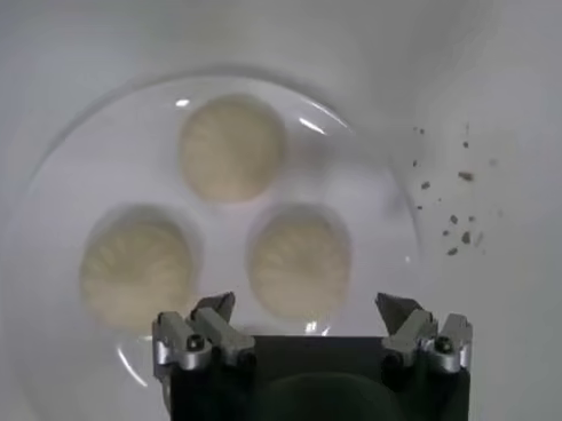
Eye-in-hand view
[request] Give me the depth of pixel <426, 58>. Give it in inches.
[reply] Roughly 13.7 inches.
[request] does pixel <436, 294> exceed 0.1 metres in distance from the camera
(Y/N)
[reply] Y
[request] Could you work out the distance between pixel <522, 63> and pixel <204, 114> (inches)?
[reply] Looks like 11.9 inches.
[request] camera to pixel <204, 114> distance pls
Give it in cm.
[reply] It's roughly 29.0 centimetres from the lens.
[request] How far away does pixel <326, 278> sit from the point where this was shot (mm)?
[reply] 319 millimetres or so.
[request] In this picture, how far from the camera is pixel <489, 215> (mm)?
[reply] Roughly 340 millimetres.
